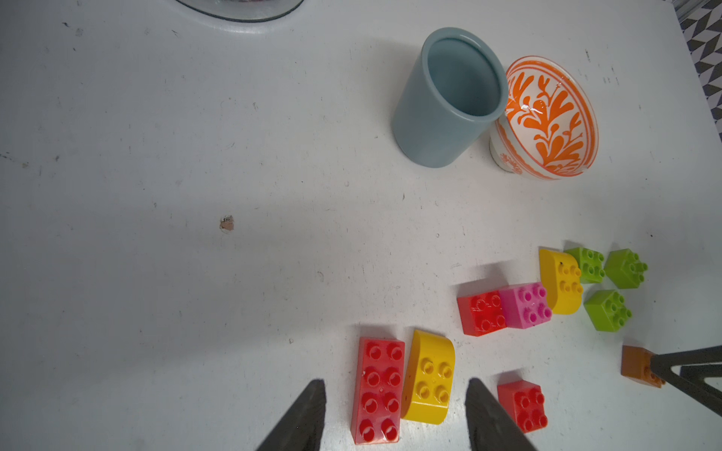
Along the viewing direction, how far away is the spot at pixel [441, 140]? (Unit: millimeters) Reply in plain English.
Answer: The spot at pixel [441, 140] lies at roughly 207 millimeters from the camera.
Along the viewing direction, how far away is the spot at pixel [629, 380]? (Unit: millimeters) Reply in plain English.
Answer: The spot at pixel [629, 380] lies at roughly 280 millimeters from the camera.
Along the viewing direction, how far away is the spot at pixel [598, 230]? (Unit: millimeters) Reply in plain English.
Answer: The spot at pixel [598, 230] lies at roughly 311 millimeters from the camera.
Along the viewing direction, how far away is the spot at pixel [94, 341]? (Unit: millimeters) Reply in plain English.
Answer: The spot at pixel [94, 341] lies at roughly 155 millimeters from the camera.
